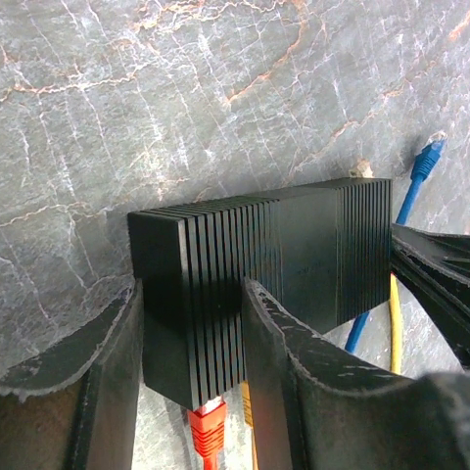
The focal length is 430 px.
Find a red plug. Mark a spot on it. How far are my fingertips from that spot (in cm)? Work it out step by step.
Where the fingertips would meet: pixel (195, 289), depth: about 14.9 cm
Red plug: pixel (205, 420), depth: about 16.5 cm
Ahead = object depth - fingertip depth = 16.5 - 14.9 = 1.6 cm
Right of the fingertips: about 0.3 cm
Down from the fingertips: about 5.3 cm
Distance = sqrt(ahead^2 + right^2 + down^2) = sqrt(1.6^2 + 0.3^2 + 5.3^2) = 5.5 cm
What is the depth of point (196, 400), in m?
0.146
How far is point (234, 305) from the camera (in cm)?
15.1
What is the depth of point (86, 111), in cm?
13.5
